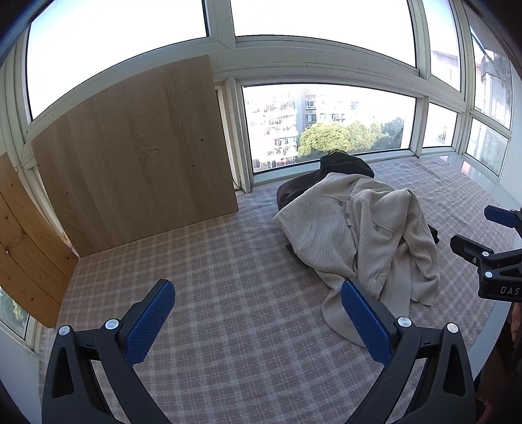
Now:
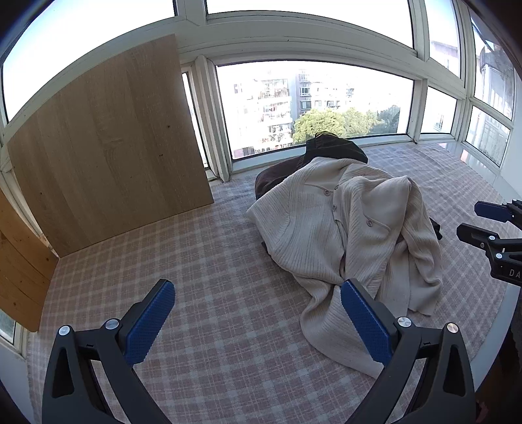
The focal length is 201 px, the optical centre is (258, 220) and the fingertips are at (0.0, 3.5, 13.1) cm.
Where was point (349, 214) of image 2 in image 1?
[360, 220]
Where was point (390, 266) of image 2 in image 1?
[394, 263]
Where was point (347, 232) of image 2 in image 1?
[359, 235]
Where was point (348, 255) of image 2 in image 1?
[359, 253]
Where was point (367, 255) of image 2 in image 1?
[375, 253]
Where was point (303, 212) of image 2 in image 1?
[322, 218]
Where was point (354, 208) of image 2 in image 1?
[363, 215]
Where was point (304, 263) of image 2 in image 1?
[324, 260]
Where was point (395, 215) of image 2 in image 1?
[397, 221]
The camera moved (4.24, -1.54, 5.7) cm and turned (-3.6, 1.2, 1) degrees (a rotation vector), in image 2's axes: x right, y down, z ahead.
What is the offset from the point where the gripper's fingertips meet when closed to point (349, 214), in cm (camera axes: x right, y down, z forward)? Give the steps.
Same point in image 1: (360, 220)
Lens distortion: small
Without the rotation = (360, 220) rotated by (3.6, -1.2, -1) degrees = (355, 206)
Disparity in y = 206 − 214 = -8 px, too small to triangulate
Depth ≈ 28.4 cm
Right of the camera ≈ 14.0 cm
Down from the camera ≈ -1.0 cm
From the fingertips = (right, down, depth) − fingertips = (14.0, -1.0, 28.4) − (0.0, 3.5, 13.1) = (14.0, -4.5, 15.3) cm
Between the fingers? no
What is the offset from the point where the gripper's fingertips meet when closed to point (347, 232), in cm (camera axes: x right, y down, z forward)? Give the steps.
Same point in image 1: (359, 235)
Lens distortion: small
Without the rotation = (359, 235) rotated by (3.6, -1.2, -1) degrees = (354, 221)
Disparity in y = 221 − 232 = -11 px
Pixels from centre = 221 − 220 = 1 px
Depth = (focal length × move down − pixels from centre × move ahead) / disparity = (201 × (-1.54) − 1 × 5.7) / (-11) = (-309.54 − 5.7) / (-11) = -315.24 / (-11) = 28.7 cm
Right of the camera ≈ 13.8 cm
Down from the camera ≈ 1.8 cm
From the fingertips = (right, down, depth) − fingertips = (13.8, 1.8, 28.7) − (0.0, 3.5, 13.1) = (13.8, -1.7, 15.6) cm
Between the fingers? no
